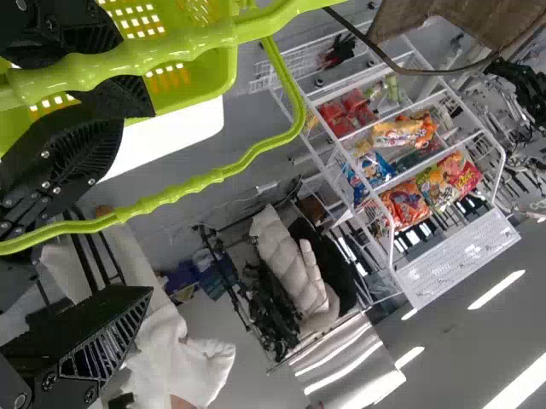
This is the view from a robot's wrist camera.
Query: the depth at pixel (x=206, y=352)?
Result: 78.8 in
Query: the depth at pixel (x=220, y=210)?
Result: 128.7 in
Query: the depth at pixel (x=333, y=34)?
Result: 68.1 in
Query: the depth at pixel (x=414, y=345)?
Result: 222.4 in
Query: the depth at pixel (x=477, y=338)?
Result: 173.7 in
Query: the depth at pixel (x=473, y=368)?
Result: 149.1 in
